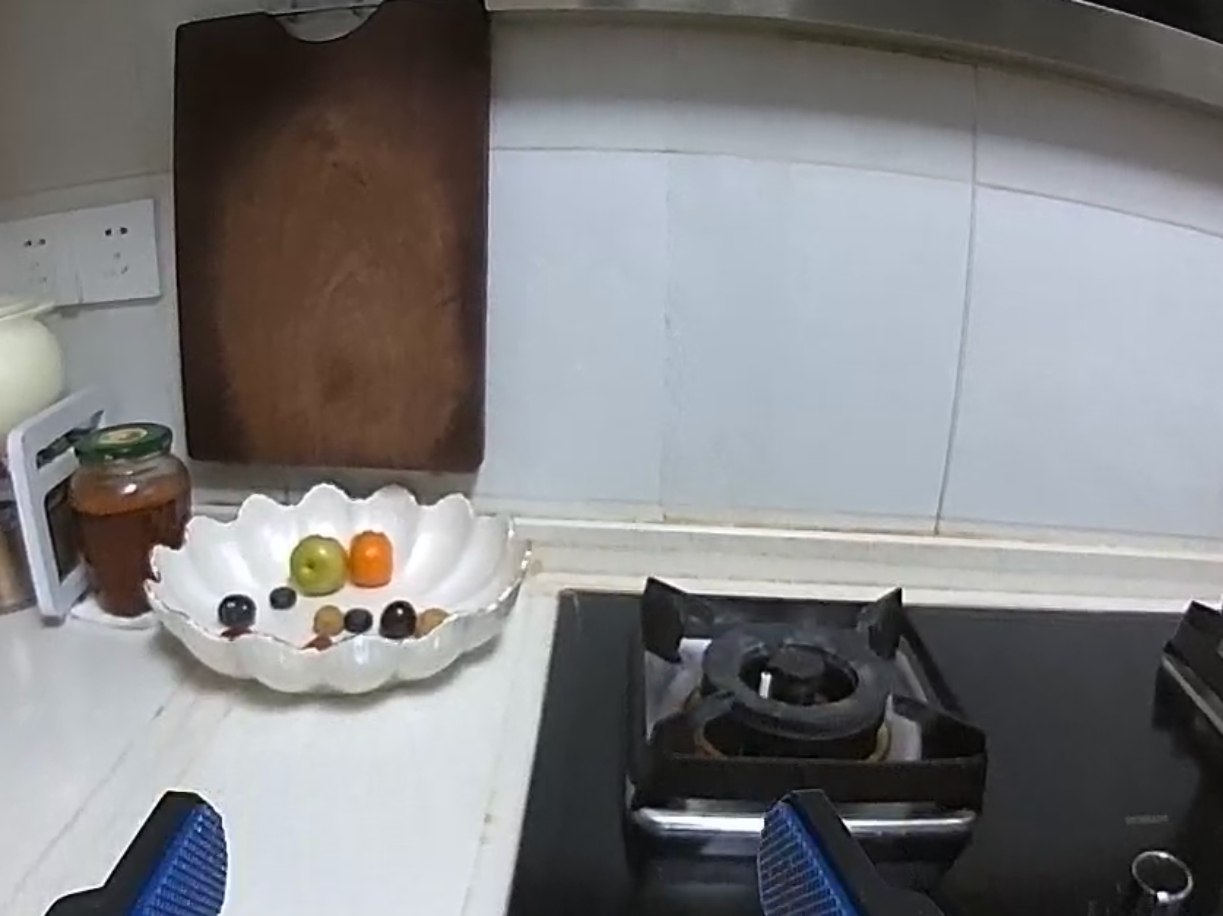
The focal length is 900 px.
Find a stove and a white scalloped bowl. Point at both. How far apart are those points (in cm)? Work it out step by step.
Stove: pixel (1092, 852), depth ≈ 41.0 cm
White scalloped bowl: pixel (459, 561), depth ≈ 73.4 cm
Gap in the image plane ≈ 40.2 cm
Depth gap = 73.4 − 41.0 = 32.4 cm
Total distance = √(gap in the image plane² + depth gap²) = √(40.2² + 32.4²) = 51.6 cm
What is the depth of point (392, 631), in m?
0.65
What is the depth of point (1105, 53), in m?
0.47
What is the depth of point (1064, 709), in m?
0.54
